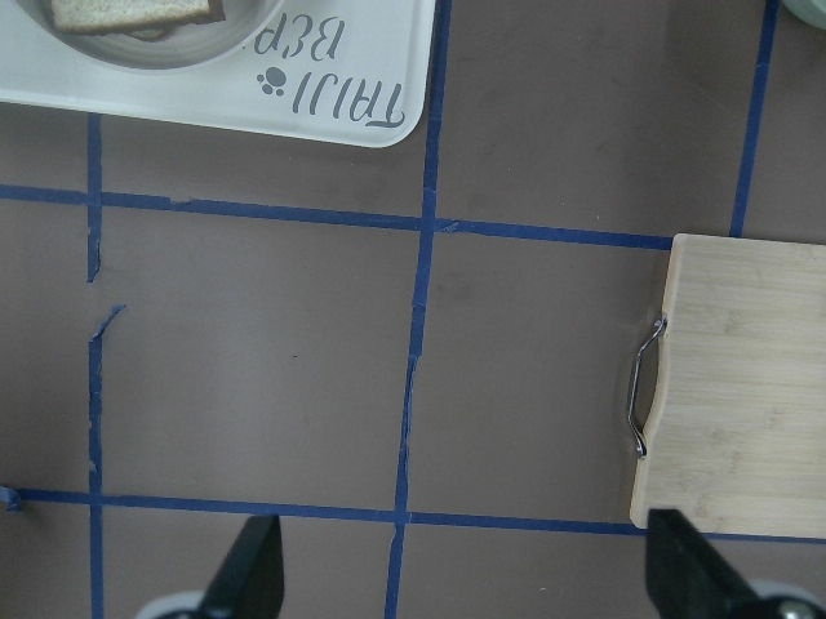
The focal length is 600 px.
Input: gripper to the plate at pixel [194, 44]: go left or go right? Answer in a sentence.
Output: Horizontally, the plate at pixel [194, 44] is offset from the gripper to the left.
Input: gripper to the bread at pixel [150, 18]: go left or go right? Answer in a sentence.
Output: Horizontally, the bread at pixel [150, 18] is offset from the gripper to the left.
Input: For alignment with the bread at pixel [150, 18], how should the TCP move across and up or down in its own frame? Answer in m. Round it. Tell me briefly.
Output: Move the gripper 0.18 m left and 0.22 m up.
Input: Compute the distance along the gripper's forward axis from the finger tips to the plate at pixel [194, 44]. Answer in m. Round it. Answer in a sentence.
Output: The approach-axis offset between the TCP and the plate at pixel [194, 44] is 0.28 m.
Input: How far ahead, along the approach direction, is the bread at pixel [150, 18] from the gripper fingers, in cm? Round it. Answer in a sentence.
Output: Measured along the approach axis, the fingertips are short of the bread at pixel [150, 18] by 25 cm.
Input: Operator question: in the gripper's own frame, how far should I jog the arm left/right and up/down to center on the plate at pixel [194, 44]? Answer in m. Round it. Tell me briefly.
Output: Move 0.17 m left and 0.21 m up.
